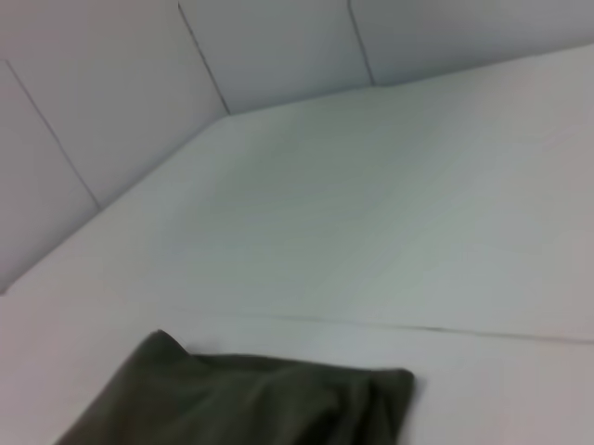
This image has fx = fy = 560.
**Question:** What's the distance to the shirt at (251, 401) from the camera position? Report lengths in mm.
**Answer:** 437

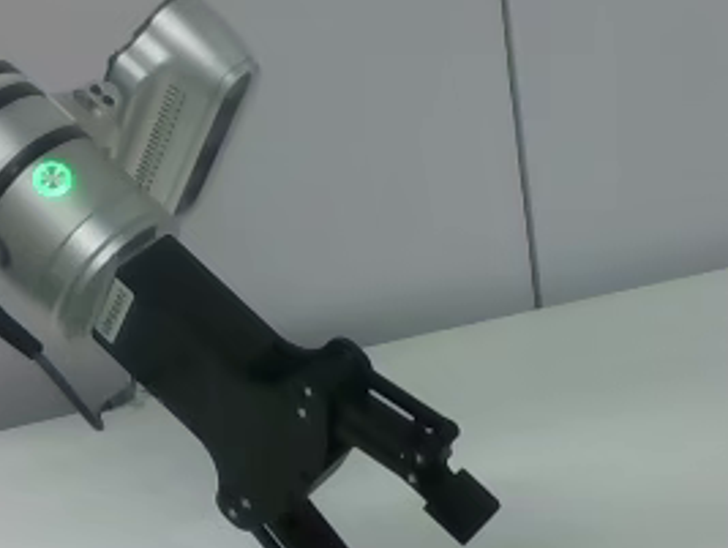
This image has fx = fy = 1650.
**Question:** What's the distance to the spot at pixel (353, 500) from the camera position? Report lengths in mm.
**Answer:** 705

